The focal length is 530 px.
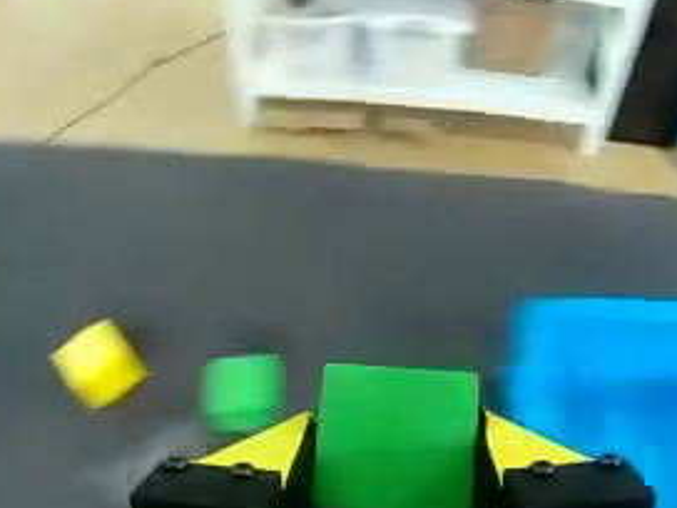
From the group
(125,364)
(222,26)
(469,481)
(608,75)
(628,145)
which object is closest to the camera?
(469,481)

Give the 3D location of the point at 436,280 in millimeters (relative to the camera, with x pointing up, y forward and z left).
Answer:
(-17, 332, -62)

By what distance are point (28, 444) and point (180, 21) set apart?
93.45 inches

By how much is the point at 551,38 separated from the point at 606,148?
0.417m

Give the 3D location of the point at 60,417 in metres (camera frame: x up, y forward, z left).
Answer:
(-0.097, 0.273, 0.168)

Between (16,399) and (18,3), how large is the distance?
358.2cm

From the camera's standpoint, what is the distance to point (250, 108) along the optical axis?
163.8cm

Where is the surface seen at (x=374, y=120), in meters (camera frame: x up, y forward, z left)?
(0.420, 1.626, -0.109)

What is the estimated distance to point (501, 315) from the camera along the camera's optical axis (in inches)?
12.29

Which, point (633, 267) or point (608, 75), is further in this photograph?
point (608, 75)

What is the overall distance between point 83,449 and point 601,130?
5.331 ft

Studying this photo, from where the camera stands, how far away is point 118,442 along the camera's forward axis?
266mm

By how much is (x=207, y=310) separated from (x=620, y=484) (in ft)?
0.923

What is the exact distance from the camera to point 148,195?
0.393m

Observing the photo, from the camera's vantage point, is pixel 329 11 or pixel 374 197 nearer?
pixel 374 197

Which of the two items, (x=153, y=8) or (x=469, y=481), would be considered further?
(x=153, y=8)

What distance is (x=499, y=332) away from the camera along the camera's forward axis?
30.4 centimetres

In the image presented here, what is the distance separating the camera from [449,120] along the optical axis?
1657 millimetres

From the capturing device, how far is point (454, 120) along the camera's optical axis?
165.6cm

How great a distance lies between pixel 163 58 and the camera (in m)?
2.020

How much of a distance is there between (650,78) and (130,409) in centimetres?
165.5

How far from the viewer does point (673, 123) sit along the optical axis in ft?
4.779

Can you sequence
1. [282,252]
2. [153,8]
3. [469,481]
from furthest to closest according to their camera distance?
[153,8], [282,252], [469,481]
